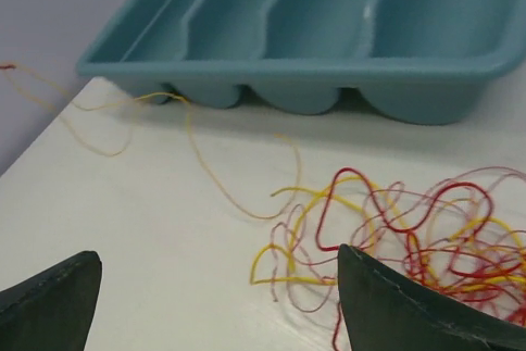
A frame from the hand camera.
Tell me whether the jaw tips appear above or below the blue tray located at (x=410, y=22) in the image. Below.
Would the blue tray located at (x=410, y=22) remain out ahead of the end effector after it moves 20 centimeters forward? Yes.
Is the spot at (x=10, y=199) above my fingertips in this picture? Yes.
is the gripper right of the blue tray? No.
